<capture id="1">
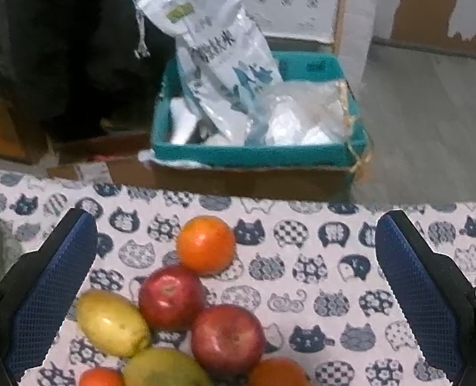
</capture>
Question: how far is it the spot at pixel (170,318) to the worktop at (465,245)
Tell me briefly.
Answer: About 371 mm apart.

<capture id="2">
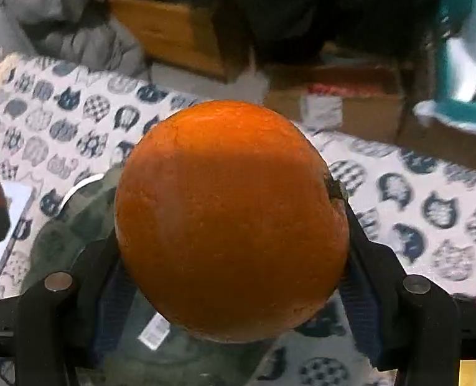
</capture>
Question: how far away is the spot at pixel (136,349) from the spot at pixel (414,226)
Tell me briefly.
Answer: I get 267 mm.

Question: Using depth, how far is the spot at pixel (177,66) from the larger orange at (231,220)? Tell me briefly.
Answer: Just about 997 mm.

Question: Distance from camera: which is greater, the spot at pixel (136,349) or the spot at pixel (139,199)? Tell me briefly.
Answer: It's the spot at pixel (136,349).

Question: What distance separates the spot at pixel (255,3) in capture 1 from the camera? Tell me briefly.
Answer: 721 mm, roughly.

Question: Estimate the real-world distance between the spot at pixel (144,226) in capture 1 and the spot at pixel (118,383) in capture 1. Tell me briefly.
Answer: Estimated: 206 mm.

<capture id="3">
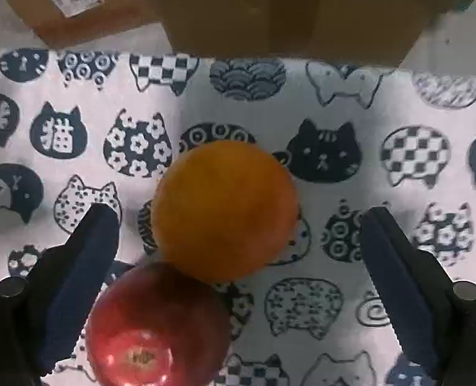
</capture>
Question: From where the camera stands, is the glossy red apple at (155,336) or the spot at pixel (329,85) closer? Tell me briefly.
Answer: Closer: the glossy red apple at (155,336)

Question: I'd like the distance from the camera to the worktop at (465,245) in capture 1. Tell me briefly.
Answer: Roughly 440 mm from the viewpoint.

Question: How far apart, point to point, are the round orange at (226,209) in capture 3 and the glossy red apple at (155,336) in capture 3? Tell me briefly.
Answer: Around 62 mm.

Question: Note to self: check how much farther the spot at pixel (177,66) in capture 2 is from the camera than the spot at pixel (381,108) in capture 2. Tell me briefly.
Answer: 325 mm, approximately.

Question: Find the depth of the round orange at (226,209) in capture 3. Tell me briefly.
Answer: Estimated at 149 mm.

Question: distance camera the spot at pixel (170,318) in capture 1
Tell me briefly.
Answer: Approximately 357 mm.

